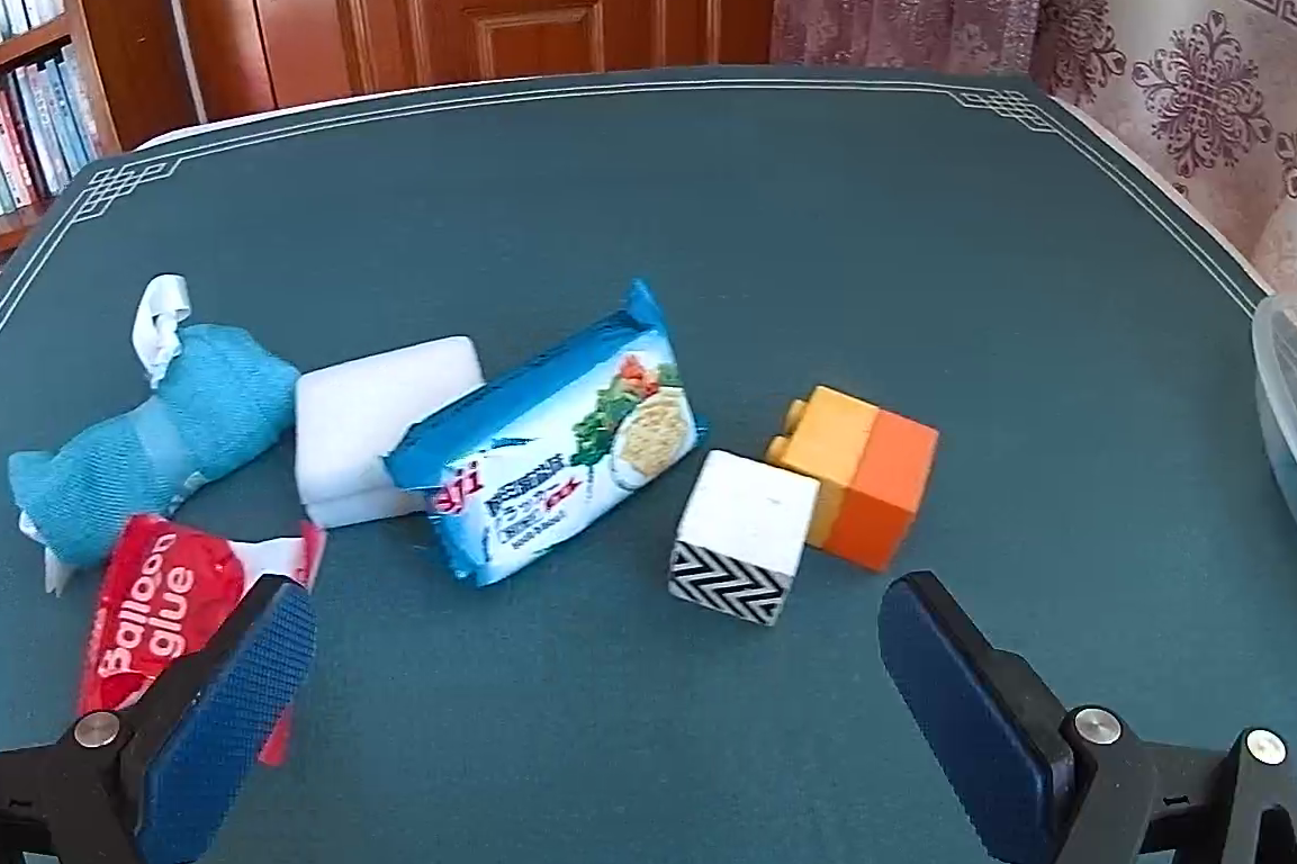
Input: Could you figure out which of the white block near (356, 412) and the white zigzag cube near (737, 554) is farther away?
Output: the white block
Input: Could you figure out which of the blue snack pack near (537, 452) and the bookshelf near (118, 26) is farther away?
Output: the bookshelf
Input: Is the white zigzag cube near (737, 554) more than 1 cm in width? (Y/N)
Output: Y
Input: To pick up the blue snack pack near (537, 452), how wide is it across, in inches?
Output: 1.8 in
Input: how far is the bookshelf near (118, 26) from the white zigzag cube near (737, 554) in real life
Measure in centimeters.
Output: 89.6 cm
